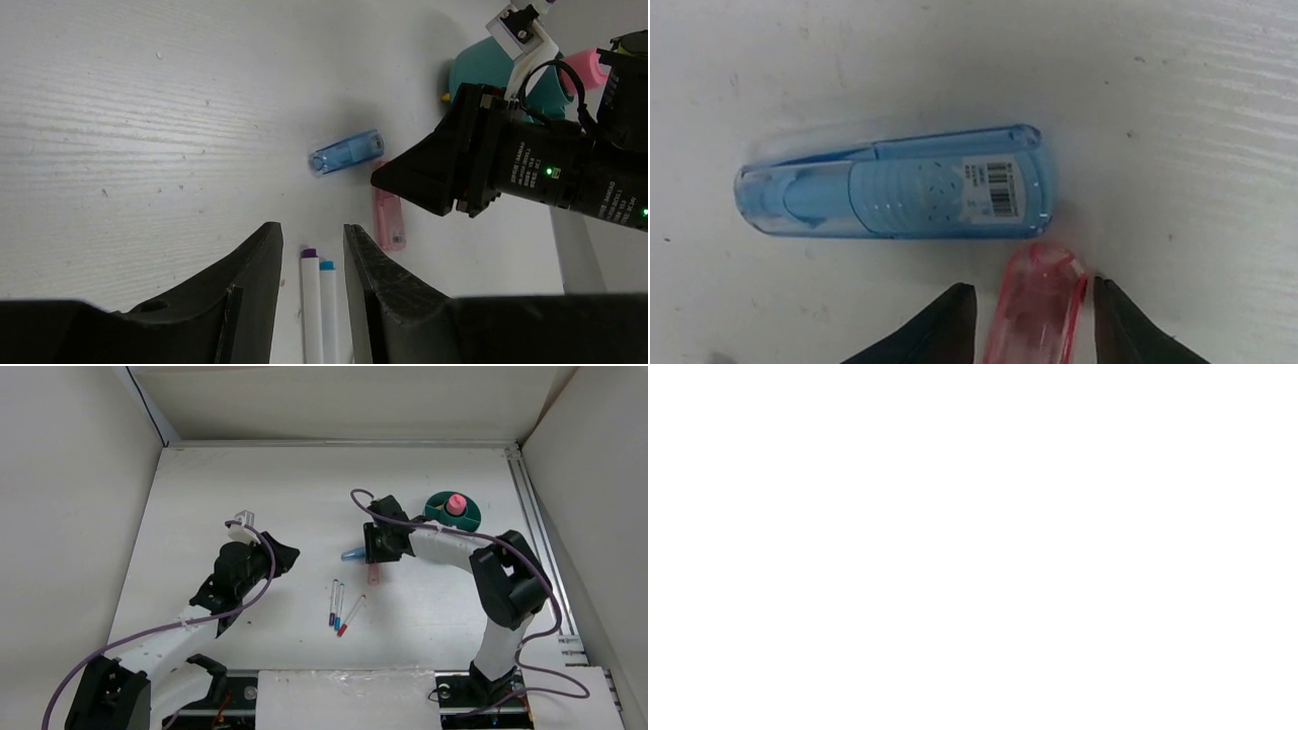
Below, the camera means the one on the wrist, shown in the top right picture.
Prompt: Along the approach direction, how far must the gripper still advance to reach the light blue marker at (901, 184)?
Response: About 0.5 inches.

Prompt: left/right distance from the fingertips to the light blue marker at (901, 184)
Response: Close to 1.2 inches to the left.

